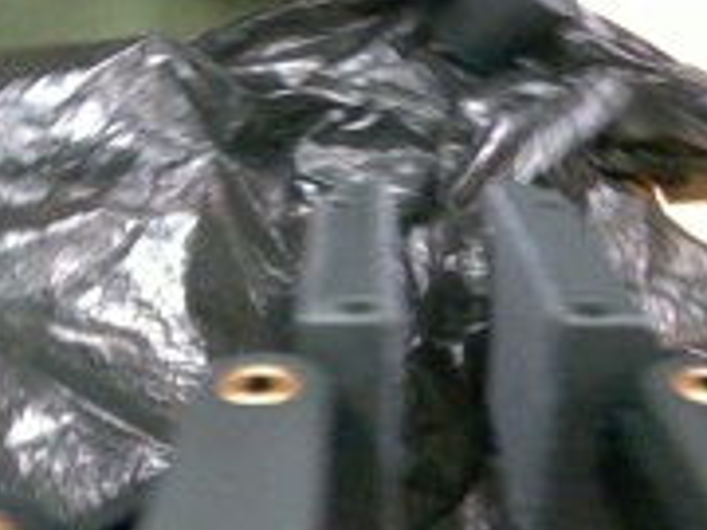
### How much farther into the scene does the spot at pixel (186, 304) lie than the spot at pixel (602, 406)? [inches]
Approx. 1.8 inches

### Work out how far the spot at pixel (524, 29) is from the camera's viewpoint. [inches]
Approx. 6.0 inches

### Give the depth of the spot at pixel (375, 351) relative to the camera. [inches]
Approx. 3.1 inches

